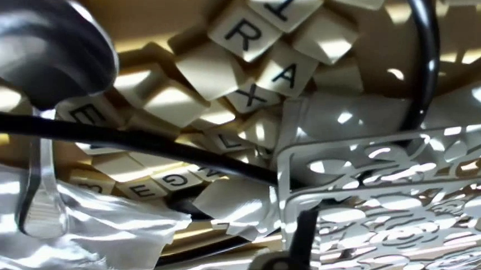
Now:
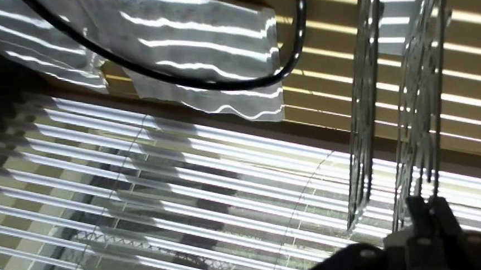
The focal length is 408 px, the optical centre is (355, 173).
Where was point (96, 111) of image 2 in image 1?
out of view
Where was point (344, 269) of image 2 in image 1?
on the gripper
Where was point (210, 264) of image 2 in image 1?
out of view
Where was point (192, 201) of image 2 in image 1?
out of view
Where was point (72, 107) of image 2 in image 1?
out of view
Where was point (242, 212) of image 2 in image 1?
out of view
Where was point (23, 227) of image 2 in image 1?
out of view
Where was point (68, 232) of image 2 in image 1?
out of view
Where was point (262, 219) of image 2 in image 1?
out of view
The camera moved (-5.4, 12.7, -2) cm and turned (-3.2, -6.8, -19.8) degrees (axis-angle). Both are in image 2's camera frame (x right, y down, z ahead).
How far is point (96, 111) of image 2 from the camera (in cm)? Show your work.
Match in image 1: out of view, so can't triangulate
Depth ≈ 50.8 cm
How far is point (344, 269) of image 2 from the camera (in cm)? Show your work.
Match in image 1: it moves with the camera, so can't triangulate
Depth ≈ 11.1 cm
